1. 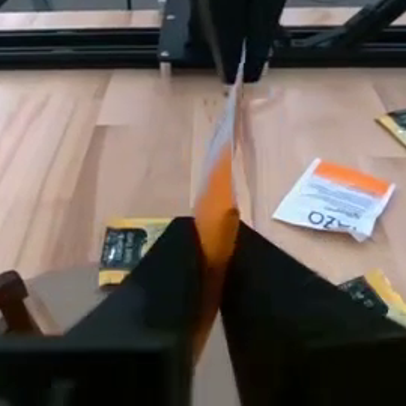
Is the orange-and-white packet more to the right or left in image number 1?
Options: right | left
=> right
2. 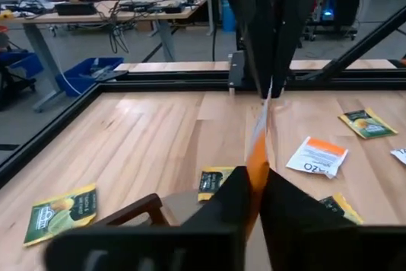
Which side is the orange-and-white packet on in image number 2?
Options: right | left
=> right
